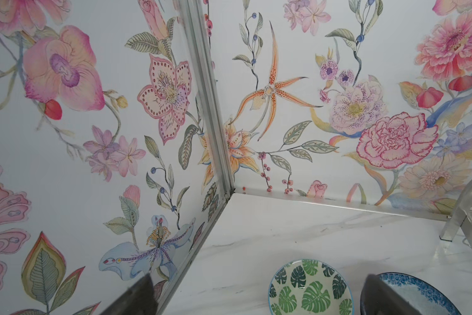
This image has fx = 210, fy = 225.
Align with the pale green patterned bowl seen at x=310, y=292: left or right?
Right
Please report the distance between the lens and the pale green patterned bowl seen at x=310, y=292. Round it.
36 cm
